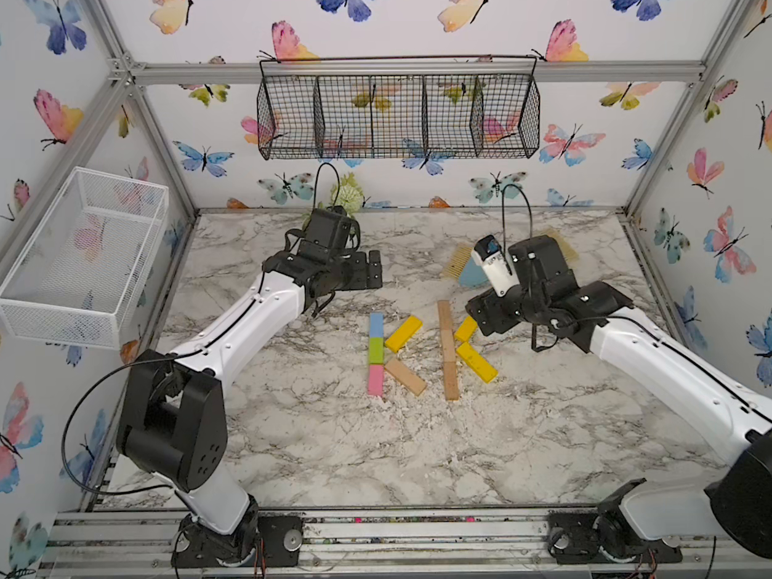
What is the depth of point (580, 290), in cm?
61.2
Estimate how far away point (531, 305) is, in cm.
66.0
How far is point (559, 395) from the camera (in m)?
0.916
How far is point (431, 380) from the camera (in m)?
0.936
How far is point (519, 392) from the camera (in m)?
0.917
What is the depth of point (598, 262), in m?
1.130
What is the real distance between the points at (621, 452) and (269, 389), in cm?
67.5
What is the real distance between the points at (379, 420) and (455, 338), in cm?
23.6
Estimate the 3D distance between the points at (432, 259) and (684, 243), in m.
0.576
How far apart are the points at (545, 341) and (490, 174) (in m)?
0.446
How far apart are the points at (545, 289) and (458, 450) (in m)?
0.398
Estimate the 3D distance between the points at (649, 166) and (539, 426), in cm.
71.0
